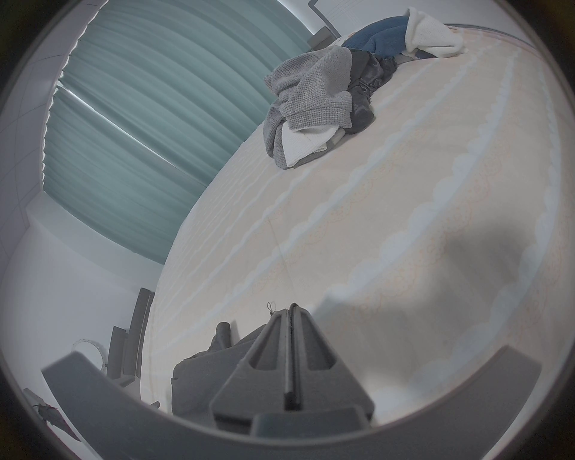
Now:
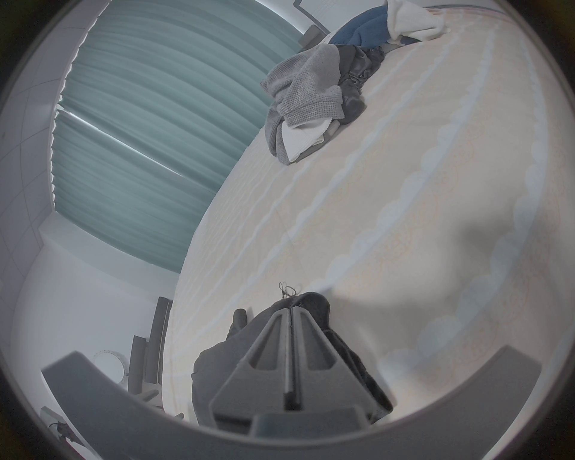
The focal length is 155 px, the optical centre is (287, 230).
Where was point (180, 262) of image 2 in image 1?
[164, 254]
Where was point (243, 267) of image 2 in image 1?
[229, 275]
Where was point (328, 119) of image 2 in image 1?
[334, 126]
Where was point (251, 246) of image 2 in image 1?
[238, 253]
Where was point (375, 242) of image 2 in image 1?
[376, 274]
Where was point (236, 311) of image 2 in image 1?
[220, 324]
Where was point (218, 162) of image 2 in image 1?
[212, 154]
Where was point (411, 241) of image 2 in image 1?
[415, 280]
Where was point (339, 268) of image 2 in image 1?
[335, 297]
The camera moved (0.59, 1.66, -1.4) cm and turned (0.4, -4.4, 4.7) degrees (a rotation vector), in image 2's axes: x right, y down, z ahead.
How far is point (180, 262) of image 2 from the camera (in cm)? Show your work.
Match in image 1: (164, 254)
Lens distortion: too large to triangulate
Estimated depth: about 209.3 cm
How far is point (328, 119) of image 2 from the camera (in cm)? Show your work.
Match in image 1: (334, 126)
Lens distortion: too large to triangulate
Estimated depth: about 17.2 cm
